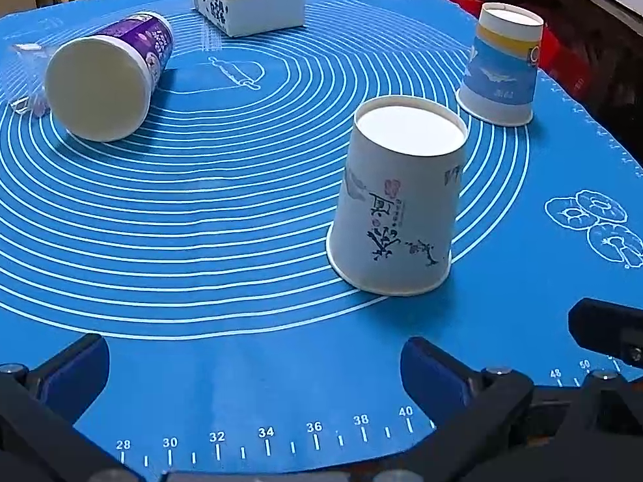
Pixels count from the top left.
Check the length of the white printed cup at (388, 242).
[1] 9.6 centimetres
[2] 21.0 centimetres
[1]
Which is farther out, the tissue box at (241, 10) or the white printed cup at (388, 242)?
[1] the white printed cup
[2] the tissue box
[2]
